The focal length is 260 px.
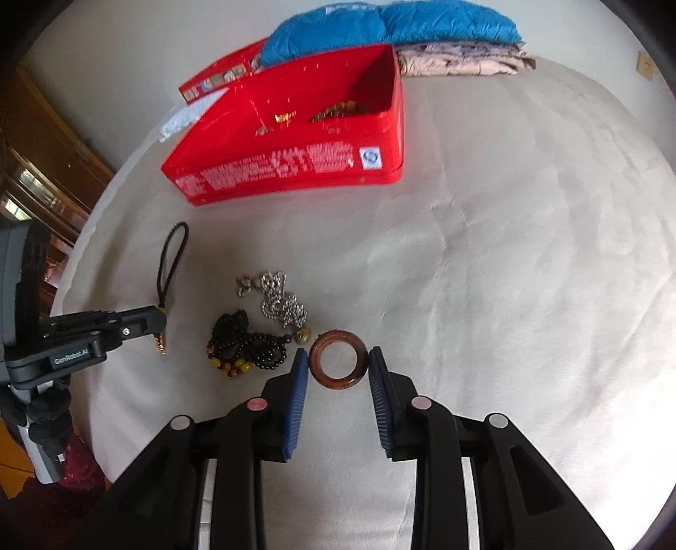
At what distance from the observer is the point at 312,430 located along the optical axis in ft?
0.470

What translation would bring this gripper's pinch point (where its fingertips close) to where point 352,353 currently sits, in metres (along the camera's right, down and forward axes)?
(0.008, 0.003, 0.026)

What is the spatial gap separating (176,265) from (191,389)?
0.133 metres

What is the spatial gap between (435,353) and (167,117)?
1026 millimetres

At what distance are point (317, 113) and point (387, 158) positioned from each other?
18.8 cm

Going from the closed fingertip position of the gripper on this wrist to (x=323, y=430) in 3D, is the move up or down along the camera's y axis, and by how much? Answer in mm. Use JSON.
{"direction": "down", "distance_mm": 50}

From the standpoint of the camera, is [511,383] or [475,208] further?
[475,208]

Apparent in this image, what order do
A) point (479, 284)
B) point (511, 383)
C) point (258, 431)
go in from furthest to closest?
point (479, 284), point (511, 383), point (258, 431)

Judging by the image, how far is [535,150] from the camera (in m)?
0.182

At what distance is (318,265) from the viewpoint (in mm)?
189

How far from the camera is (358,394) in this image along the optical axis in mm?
146

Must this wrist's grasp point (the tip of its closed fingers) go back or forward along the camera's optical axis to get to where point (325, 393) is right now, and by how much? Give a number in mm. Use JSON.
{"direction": "forward", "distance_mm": 22}

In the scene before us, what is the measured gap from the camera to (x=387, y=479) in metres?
0.120

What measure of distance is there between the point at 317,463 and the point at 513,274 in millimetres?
177

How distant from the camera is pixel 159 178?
358mm

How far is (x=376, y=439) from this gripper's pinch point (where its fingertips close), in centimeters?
5.6

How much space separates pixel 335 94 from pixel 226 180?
0.736 feet

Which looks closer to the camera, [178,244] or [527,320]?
[527,320]

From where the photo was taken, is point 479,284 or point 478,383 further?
point 479,284

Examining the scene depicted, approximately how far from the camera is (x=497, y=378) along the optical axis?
12.7cm

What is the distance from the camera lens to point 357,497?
11.9 centimetres

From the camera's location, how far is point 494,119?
211 millimetres

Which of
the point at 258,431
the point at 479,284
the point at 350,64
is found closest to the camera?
the point at 258,431

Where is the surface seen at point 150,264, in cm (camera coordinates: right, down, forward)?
(-22.8, -2.9, 25.6)

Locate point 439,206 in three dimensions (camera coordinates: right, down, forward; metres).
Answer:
(0.078, -0.063, 0.183)

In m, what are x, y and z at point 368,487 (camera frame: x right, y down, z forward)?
(0.018, 0.118, 0.121)

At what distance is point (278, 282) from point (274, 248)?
0.033m
